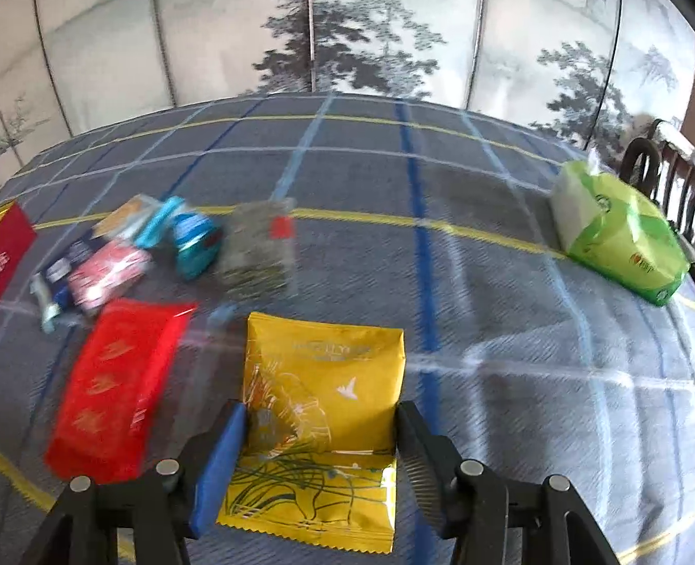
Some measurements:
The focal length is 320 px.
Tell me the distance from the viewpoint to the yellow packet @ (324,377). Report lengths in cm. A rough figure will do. 11
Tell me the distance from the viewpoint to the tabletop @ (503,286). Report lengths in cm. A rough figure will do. 18
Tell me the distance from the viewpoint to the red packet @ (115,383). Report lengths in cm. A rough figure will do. 11
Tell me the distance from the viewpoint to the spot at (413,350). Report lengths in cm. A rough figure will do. 15
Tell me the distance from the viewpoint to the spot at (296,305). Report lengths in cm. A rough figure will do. 16
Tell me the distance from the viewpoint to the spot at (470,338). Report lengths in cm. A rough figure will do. 15
